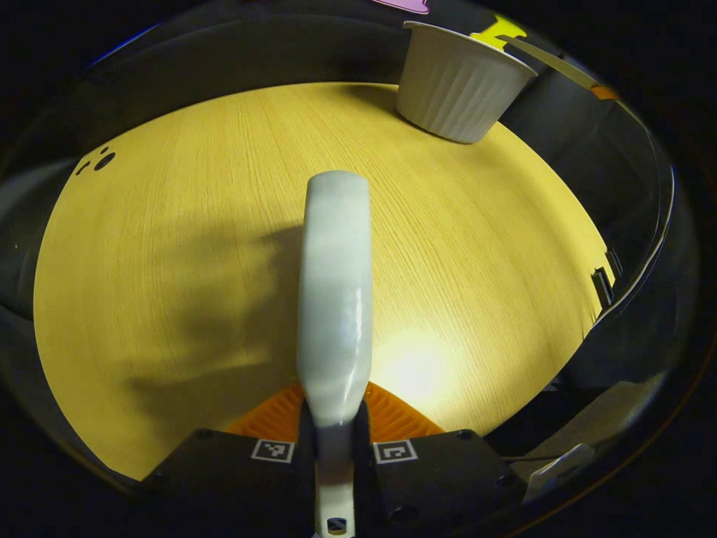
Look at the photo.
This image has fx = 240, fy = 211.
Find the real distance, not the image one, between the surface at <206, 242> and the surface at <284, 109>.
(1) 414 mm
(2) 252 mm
2
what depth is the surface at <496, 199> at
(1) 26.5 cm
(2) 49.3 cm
1
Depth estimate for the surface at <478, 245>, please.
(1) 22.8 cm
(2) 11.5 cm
1
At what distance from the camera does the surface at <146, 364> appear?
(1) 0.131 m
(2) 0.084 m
1
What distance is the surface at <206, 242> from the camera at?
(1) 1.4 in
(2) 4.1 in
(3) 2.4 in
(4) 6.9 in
4
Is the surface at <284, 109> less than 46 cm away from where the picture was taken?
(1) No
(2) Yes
2
